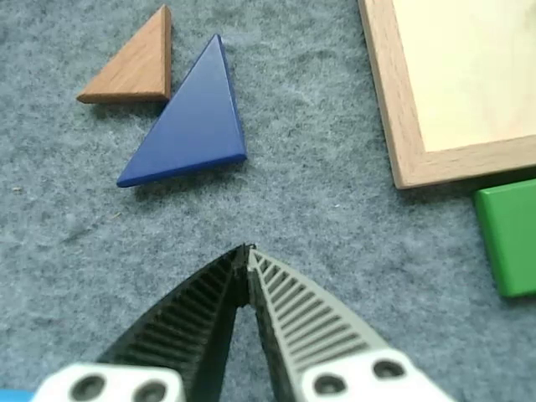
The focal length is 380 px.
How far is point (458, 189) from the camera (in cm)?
13.1
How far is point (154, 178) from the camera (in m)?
0.13
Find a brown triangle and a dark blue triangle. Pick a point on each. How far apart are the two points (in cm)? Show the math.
Brown triangle: pixel (135, 68), depth ≈ 13.7 cm
Dark blue triangle: pixel (189, 126), depth ≈ 13.4 cm
Difference across the image ≈ 3.0 cm
Depth difference = 13.7 − 13.4 = 0.3 cm
Distance = √(difference across the image² + depth difference²) = √(3.0² + 0.3²) = 3.0 cm
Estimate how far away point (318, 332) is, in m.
0.09
